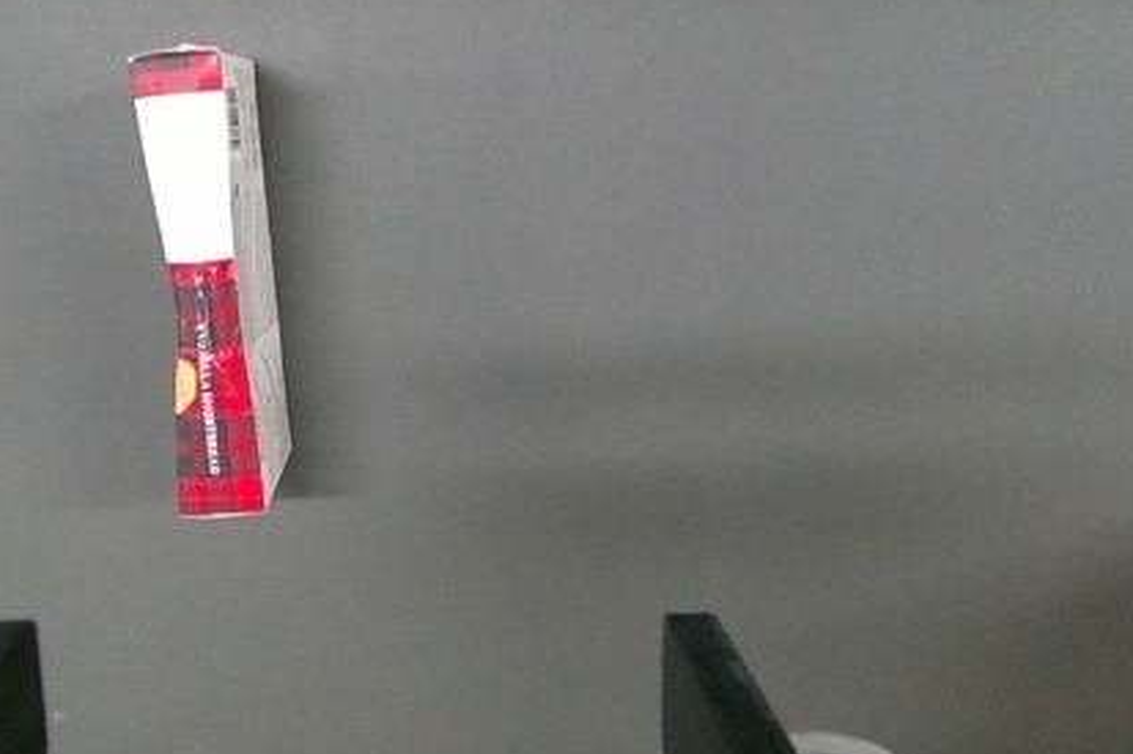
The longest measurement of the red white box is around 21.4 centimetres.
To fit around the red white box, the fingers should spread 4.4 centimetres.
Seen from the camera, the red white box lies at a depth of 43.8 centimetres.
